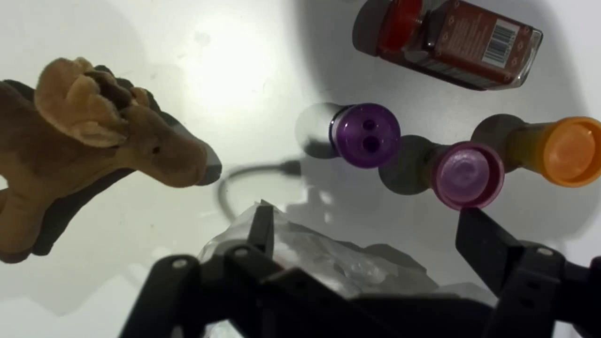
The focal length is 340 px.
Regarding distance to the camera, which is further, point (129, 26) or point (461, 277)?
point (461, 277)

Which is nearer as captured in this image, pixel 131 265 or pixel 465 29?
pixel 465 29

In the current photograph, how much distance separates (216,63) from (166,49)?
41mm

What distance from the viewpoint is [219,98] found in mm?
287

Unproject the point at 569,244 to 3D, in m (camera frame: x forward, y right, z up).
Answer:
(0.316, 0.246, -0.067)

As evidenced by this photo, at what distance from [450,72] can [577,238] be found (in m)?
0.198

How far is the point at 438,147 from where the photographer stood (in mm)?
285

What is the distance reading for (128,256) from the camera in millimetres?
310

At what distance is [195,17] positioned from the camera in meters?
0.274

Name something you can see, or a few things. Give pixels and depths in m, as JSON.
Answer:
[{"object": "purple cup", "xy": [368, 134], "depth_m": 0.237}, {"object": "pink-purple-lidded cup", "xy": [465, 175], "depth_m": 0.256}, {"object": "orange-lidded cup", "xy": [570, 152], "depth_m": 0.250}]

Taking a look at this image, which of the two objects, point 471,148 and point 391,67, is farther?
point 391,67

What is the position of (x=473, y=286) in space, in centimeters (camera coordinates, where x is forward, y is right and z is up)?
(32.2, 16.1, -10.8)

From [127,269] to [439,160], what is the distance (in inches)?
11.18

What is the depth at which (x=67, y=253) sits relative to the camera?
0.309 metres

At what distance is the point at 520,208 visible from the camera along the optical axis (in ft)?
1.014

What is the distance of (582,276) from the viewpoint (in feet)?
0.363

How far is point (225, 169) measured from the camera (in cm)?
29.8

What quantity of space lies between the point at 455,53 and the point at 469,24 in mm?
21
